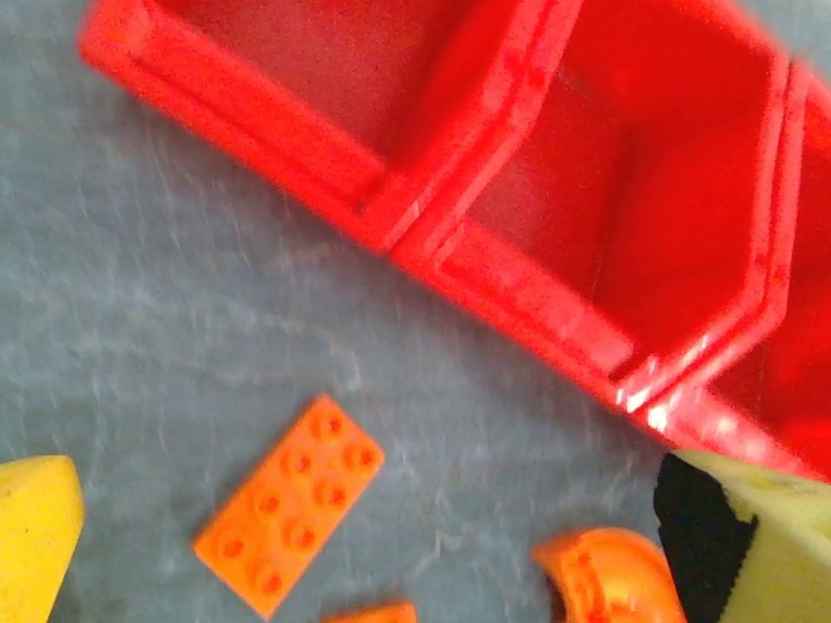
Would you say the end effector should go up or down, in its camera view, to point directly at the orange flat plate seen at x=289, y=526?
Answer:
down
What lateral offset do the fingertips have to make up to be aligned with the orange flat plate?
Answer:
left by 2.4 centimeters
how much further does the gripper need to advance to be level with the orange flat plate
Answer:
approx. 6.3 centimeters
